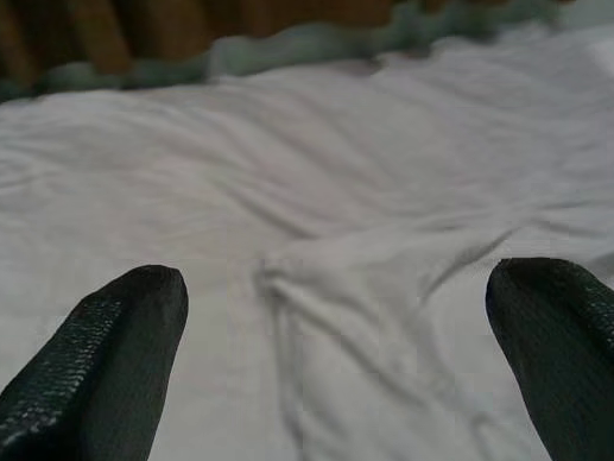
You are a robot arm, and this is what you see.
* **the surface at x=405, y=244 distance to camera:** 0.49 m
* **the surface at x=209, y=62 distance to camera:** 1.05 m
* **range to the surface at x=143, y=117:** 0.93 m
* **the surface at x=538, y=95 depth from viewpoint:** 0.84 m
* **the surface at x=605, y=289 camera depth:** 0.08 m
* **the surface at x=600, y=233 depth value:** 0.47 m
